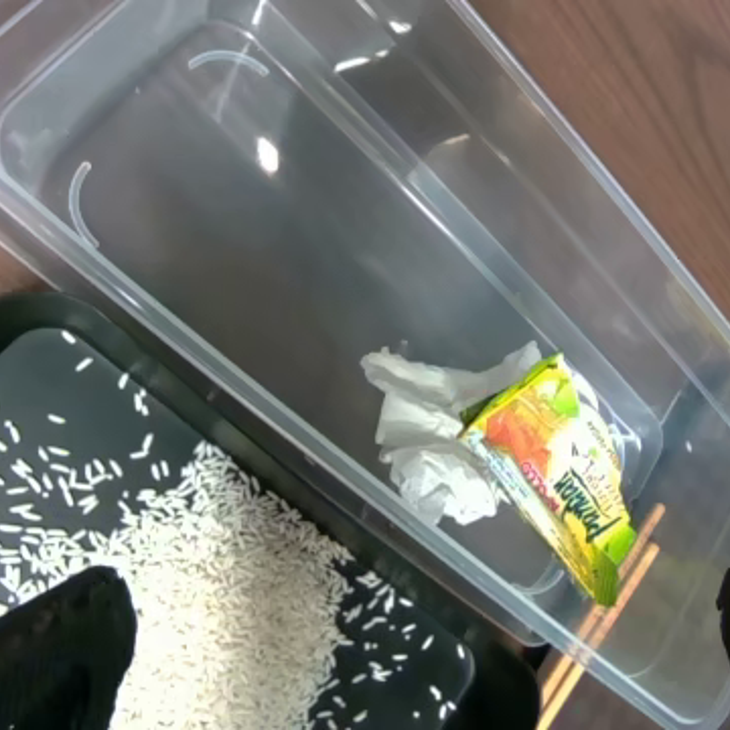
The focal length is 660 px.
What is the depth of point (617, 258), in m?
0.25
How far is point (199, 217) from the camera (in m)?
0.26
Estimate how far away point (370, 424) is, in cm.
28.8
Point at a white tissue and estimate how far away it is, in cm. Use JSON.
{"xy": [428, 392], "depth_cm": 27.7}
